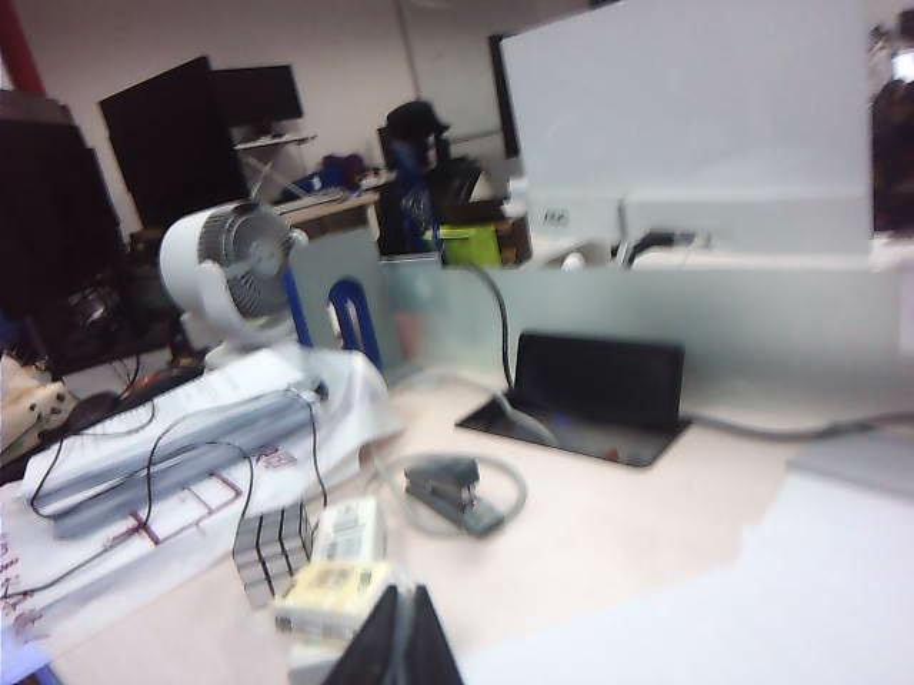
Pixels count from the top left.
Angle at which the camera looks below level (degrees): 20
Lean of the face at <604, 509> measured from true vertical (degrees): 90
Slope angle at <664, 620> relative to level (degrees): 2
